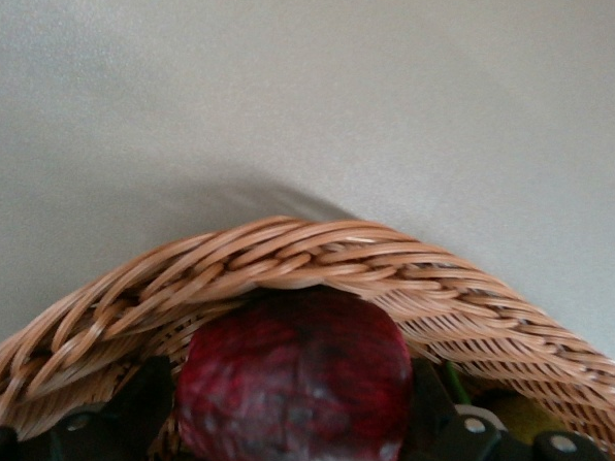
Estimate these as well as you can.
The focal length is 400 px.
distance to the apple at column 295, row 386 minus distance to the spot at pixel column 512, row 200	-8.6 centimetres
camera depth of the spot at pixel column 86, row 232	16.4 centimetres
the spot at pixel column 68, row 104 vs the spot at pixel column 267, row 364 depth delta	3.3 centimetres
